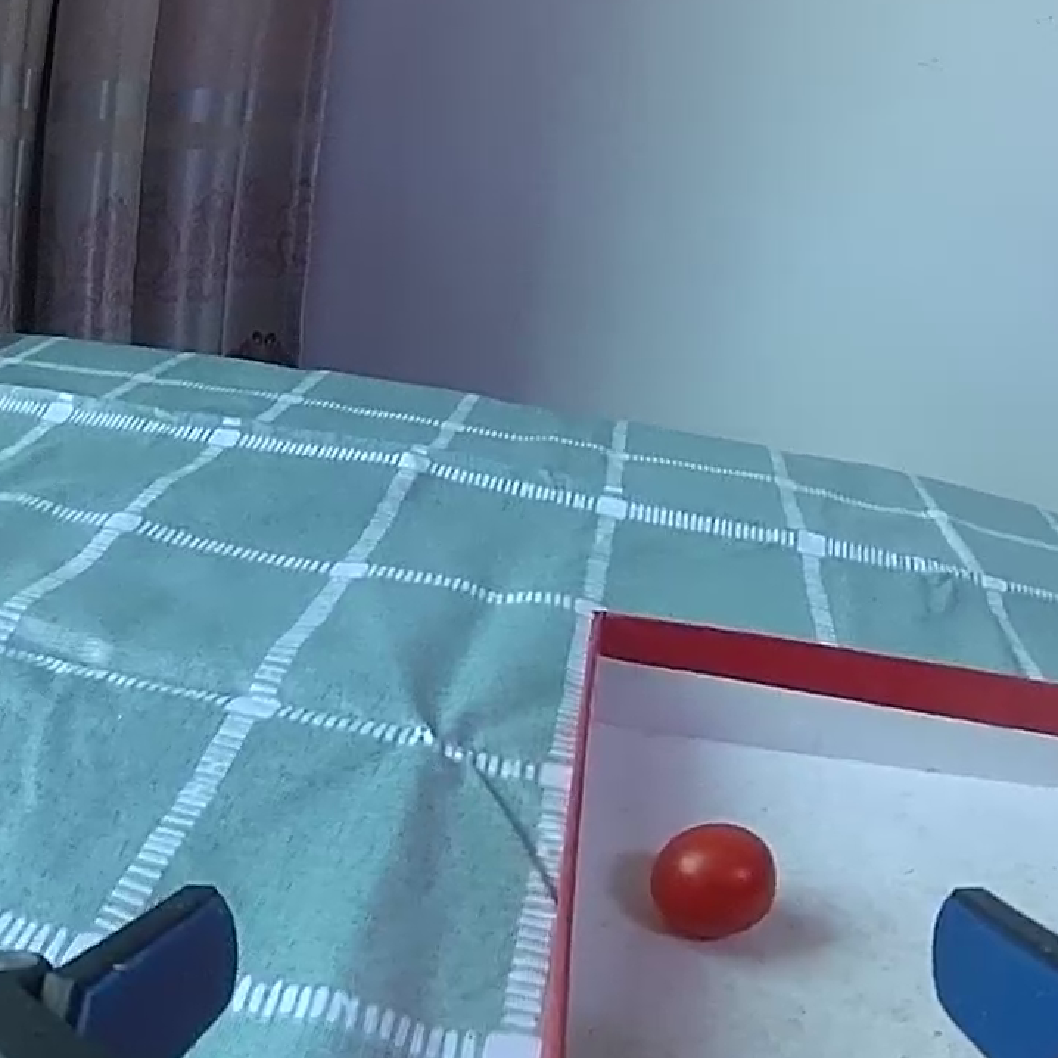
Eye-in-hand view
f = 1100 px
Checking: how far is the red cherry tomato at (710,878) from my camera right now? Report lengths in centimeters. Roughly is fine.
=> about 24 centimeters
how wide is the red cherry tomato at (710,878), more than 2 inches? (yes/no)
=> no
